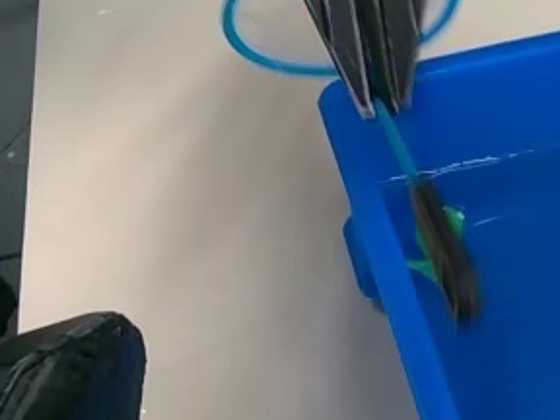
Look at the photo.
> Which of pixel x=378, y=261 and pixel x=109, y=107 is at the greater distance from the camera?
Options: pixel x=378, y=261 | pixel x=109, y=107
pixel x=109, y=107
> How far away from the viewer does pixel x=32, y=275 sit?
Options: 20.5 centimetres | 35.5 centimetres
35.5 centimetres
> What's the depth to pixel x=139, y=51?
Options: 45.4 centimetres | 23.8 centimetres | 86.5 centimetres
45.4 centimetres
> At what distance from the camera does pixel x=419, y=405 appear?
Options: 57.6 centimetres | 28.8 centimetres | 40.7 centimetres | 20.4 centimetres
20.4 centimetres
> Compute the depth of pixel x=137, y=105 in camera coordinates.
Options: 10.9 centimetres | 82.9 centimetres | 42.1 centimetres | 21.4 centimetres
42.1 centimetres
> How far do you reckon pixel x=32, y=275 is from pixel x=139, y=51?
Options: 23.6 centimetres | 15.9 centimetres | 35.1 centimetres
15.9 centimetres
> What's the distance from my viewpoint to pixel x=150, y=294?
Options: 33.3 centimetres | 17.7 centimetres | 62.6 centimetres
33.3 centimetres
